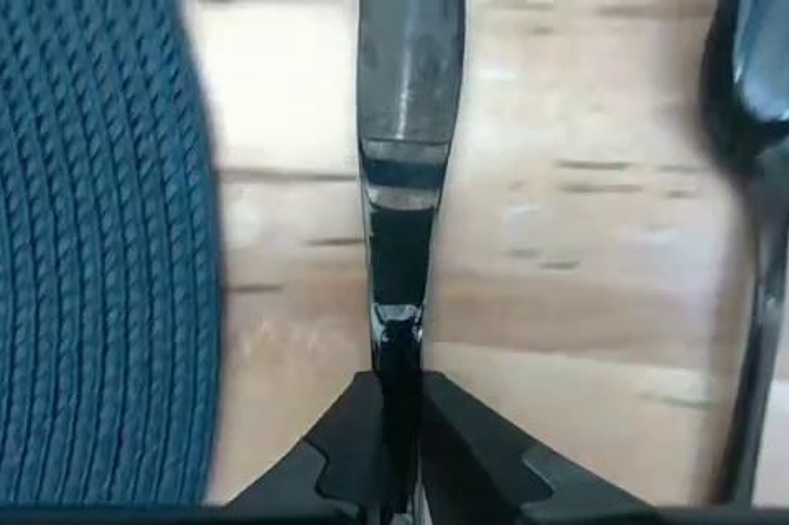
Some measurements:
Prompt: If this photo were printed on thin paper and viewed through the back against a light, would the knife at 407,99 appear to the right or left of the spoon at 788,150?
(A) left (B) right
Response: (B) right

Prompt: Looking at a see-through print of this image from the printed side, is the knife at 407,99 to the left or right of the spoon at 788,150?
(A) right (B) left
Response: (B) left

